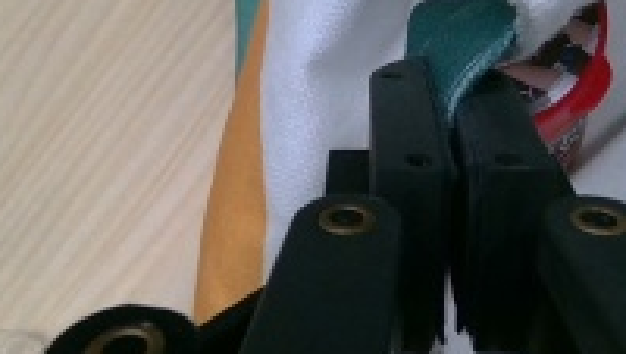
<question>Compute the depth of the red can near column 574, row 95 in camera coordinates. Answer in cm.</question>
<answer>15.6 cm or so.</answer>
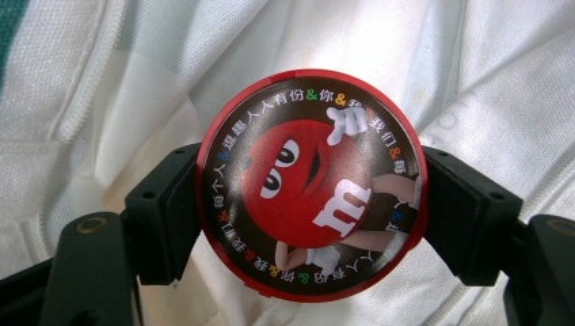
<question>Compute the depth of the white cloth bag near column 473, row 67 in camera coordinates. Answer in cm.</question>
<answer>13.4 cm or so.</answer>
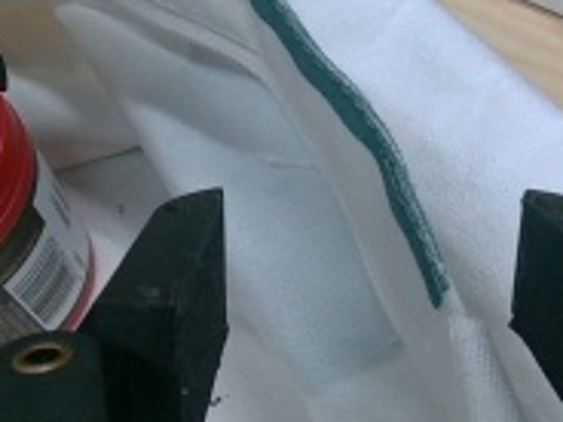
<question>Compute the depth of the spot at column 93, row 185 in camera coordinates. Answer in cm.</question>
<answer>22.8 cm or so.</answer>
